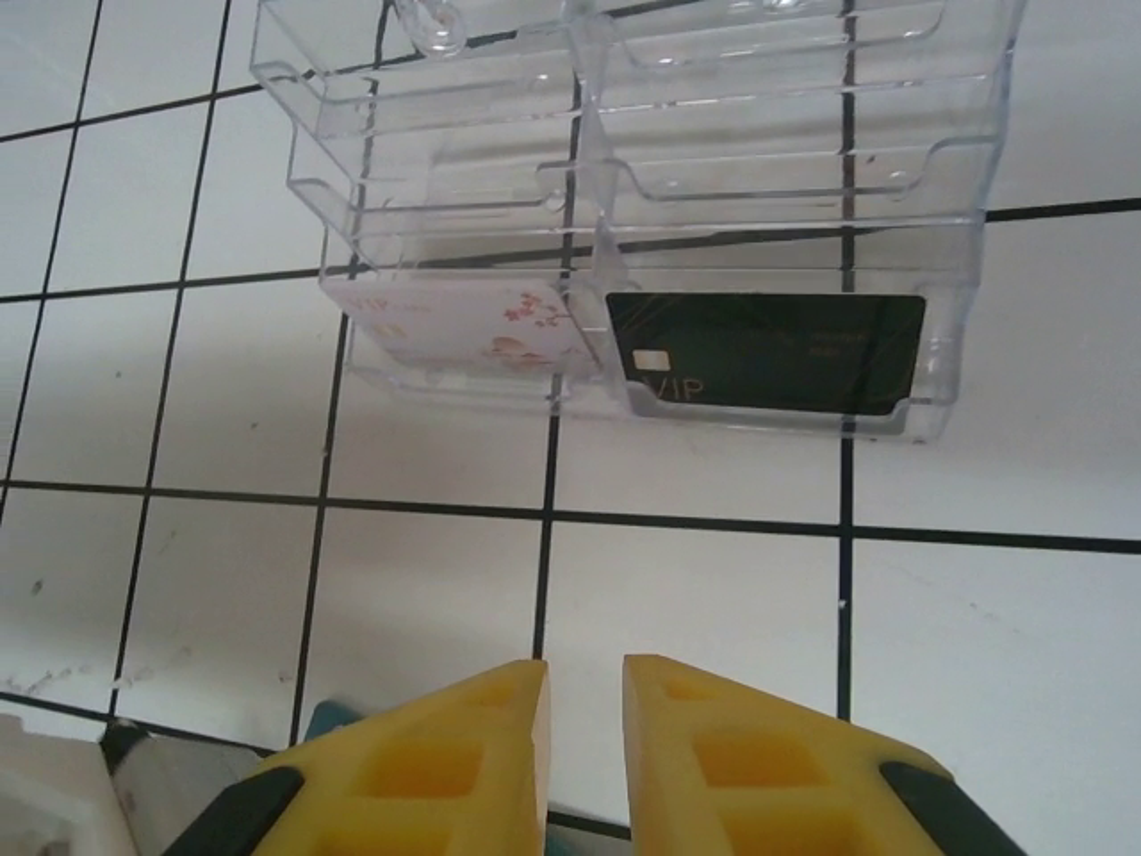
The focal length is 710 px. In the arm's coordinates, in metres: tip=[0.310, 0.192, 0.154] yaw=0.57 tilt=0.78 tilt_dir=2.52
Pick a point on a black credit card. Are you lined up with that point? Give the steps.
Black credit card: at (767, 350)
Spot straight below the gripper: (739, 644)
Error right in the image ≈ 0.020 m
Error up in the image ≈ 0.082 m
Image right, in the arm's axes = (cos(yaw), sin(yaw)) = (cos(0.57), sin(0.57)) = (0.842, 0.540)
Image up, in the arm's axes = (-sin(yaw), cos(yaw)) = (-0.540, 0.842)
Move = error right × image right + error up × image up = 0.020 × (0.842, 0.540) + 0.082 × (-0.540, 0.842) = (-0.027, 0.080) m
Goal = tip + move = (0.310, 0.192) + (-0.027, 0.080) = (0.283, 0.272) m
Length of the move = √((-0.027)² + 0.080²) = 0.084 m
Lined up (within 0.02 m)? 0.084 ≥ 0.02, so no
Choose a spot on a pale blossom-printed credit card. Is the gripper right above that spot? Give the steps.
Pale blossom-printed credit card: at (455, 330)
Spot straight below the gripper: (739, 644)
Error right in the image ≈ -0.084 m
Error up in the image ≈ 0.106 m
Image right, in the arm's axes = (cos(yaw), sin(yaw)) = (cos(0.57), sin(0.57)) = (0.842, 0.540)
Image up, in the arm's axes = (-sin(yaw), cos(yaw)) = (-0.540, 0.842)
Move = error right × image right + error up × image up = -0.084 × (0.842, 0.540) + 0.106 × (-0.540, 0.842) = (-0.128, 0.044) m
Goal = tip + move = (0.310, 0.192) + (-0.128, 0.044) = (0.182, 0.236) m
Length of the move = √((-0.128)² + 0.044²) = 0.135 m
Lined up (within 0.02 m)? 0.135 ≥ 0.02, so no
